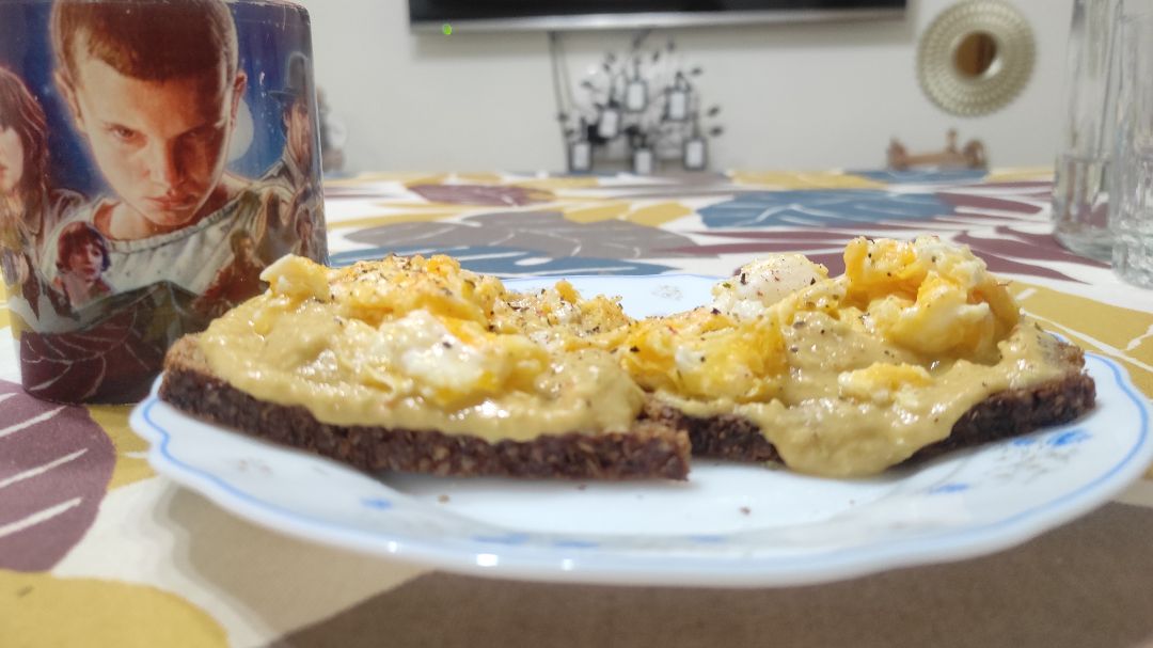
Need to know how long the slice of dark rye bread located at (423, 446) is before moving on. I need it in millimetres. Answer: 105mm
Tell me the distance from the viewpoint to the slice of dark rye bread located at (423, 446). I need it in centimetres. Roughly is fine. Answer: 25cm
